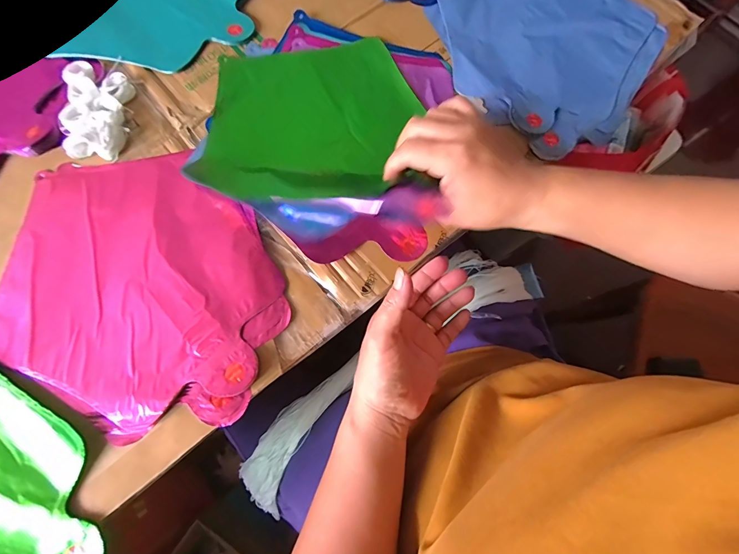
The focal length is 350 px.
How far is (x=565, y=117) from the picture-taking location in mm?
354

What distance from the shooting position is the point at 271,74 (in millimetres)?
355

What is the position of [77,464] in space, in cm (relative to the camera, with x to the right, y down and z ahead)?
(-20.5, 13.2, 24.7)

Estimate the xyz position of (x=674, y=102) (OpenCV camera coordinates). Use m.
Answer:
(0.550, -0.315, 0.634)

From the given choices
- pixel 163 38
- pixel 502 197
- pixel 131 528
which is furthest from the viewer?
pixel 131 528

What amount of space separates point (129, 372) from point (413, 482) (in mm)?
242

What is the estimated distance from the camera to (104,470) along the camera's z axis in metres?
0.264

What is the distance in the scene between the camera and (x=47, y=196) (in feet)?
1.059

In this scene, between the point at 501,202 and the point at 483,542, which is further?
the point at 501,202

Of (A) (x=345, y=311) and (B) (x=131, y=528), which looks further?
(B) (x=131, y=528)

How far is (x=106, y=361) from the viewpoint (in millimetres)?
278

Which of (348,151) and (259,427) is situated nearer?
(348,151)

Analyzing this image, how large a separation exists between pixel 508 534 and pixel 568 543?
0.080 feet

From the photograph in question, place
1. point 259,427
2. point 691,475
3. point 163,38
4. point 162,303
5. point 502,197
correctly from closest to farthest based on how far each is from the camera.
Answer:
point 691,475, point 502,197, point 162,303, point 163,38, point 259,427

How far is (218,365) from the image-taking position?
274 mm

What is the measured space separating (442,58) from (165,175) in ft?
0.993

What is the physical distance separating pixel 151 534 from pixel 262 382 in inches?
25.53

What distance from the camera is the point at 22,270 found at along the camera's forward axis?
30.2 centimetres

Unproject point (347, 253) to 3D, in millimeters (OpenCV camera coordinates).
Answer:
(-19, -20, 311)

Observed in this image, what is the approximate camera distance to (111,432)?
0.266 meters

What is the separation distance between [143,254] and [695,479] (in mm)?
379

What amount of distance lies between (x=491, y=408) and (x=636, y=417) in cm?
11.9

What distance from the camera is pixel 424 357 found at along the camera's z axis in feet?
1.004
